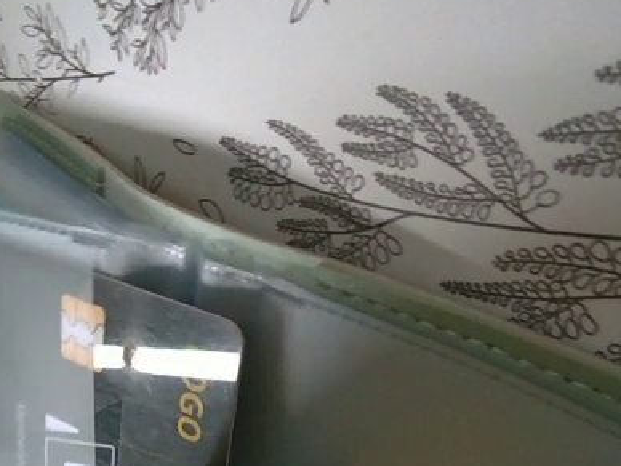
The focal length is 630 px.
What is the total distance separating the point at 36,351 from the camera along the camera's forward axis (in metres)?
0.097

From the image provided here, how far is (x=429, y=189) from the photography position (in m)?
0.081

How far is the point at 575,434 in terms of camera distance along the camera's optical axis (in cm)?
7.1

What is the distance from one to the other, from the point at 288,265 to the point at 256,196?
1.6cm

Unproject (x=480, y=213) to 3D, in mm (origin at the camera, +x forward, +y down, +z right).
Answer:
(78, -2, 20)

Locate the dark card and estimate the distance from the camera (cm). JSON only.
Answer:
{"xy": [82, 381], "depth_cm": 9.4}

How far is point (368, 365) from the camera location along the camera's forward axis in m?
0.083

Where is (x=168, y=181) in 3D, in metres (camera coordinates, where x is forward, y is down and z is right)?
(0.109, -0.009, -0.025)

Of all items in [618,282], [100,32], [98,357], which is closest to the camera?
[618,282]

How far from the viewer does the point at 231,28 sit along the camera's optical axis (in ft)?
0.313

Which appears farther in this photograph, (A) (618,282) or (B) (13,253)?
(B) (13,253)

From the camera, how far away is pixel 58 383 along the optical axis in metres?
0.096

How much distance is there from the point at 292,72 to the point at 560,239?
0.139ft

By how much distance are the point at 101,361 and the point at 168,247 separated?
21 millimetres

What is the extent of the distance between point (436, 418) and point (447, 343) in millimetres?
10

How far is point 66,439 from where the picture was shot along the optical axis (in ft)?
0.321

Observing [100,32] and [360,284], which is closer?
[360,284]

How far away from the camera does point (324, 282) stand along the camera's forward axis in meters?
0.085
